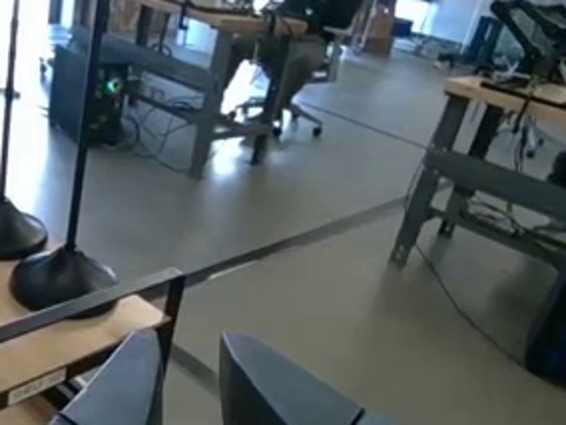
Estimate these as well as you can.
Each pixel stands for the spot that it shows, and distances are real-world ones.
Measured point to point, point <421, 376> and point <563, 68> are 1.66 m apart.
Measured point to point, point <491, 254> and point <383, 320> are 1.08 m apart.
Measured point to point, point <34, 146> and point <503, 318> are 2.39 m apart.
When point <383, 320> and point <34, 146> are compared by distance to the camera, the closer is point <383, 320>.
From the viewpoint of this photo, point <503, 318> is 2.82 m away.
